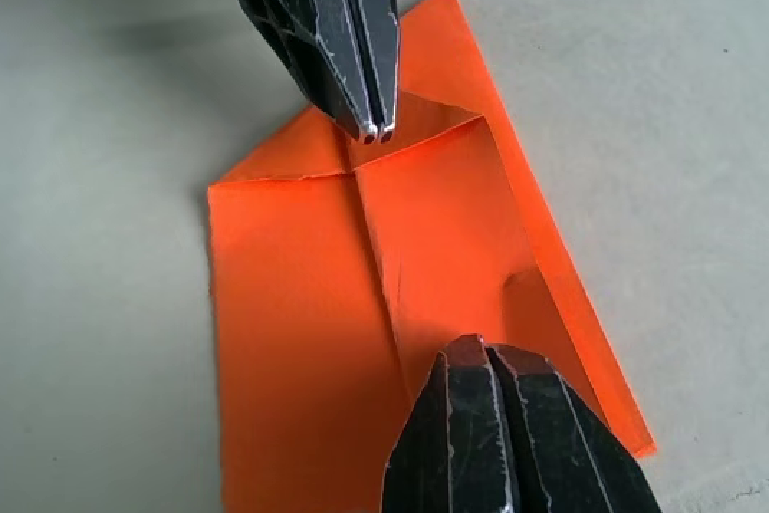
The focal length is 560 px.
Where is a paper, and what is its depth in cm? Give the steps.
Location: (361, 255)
Endpoints: (219, 364), (550, 217)
Size in pixels = √((550 - 219)² + (364 - 217)²) = 362 px
Actual size ≈ 7.3 cm
Depth = focal length · actual size / size in pixels = 560 · 7.3 / 362 = 11.3 cm
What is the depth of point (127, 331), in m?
0.102
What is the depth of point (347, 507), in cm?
9.0
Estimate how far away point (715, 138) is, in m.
0.140
